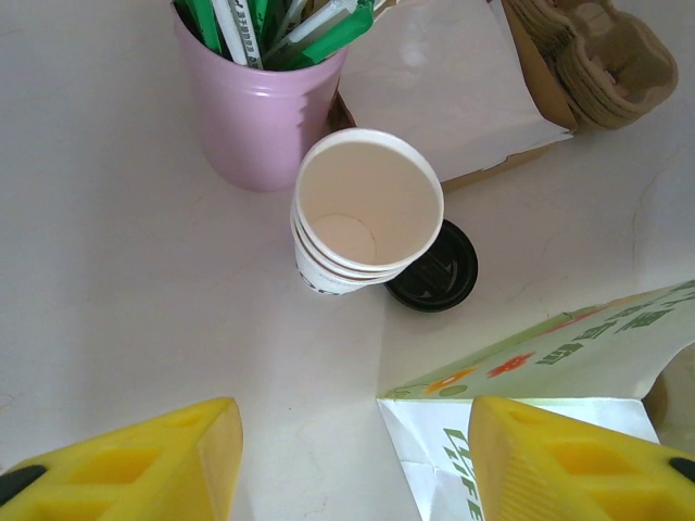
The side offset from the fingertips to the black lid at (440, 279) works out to 0.080 m right.
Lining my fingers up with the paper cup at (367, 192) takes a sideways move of 0.011 m right.
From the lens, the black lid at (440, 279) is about 0.388 m away.
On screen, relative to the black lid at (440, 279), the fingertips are lower.
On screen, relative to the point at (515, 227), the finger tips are lower.
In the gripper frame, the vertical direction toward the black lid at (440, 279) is down.
